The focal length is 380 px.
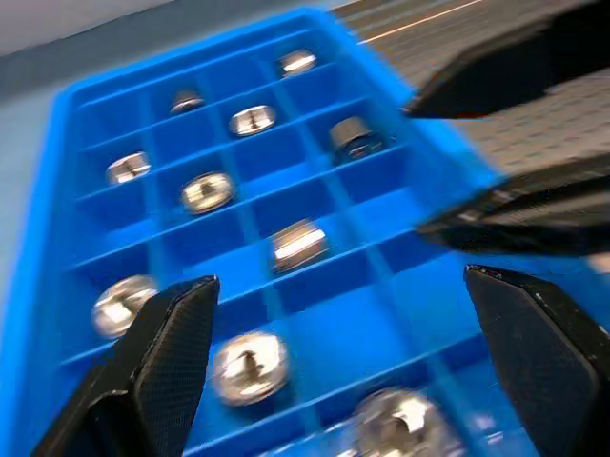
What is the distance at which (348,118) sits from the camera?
255 mm

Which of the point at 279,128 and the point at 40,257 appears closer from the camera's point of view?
the point at 40,257

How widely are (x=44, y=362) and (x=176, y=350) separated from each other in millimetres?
125

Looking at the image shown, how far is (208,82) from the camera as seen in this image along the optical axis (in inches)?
11.97

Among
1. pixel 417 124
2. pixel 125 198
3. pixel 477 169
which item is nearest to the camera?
pixel 477 169

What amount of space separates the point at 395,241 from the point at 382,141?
87 millimetres

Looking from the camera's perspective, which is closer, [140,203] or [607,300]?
[607,300]

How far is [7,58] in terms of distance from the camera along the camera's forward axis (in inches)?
19.29

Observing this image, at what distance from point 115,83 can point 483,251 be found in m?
0.304

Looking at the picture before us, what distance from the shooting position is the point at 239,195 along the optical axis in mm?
245

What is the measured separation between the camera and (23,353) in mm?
153

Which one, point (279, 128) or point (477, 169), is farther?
point (279, 128)

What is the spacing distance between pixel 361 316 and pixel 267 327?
0.160 ft

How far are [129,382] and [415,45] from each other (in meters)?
0.411

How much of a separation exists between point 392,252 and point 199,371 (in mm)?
123

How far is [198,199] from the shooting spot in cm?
23.5

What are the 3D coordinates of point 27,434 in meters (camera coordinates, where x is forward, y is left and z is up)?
(0.140, 0.106, -0.077)

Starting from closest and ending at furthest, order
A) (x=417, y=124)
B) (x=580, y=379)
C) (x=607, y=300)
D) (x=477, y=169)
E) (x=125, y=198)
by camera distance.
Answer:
(x=580, y=379) → (x=607, y=300) → (x=477, y=169) → (x=417, y=124) → (x=125, y=198)

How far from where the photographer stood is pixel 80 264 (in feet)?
0.660

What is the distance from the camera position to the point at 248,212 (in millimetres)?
219

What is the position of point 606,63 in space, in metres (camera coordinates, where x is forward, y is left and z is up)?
(0.137, -0.112, 0.063)

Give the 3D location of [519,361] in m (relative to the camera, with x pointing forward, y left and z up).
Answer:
(0.079, -0.046, -0.028)

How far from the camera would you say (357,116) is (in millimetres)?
256
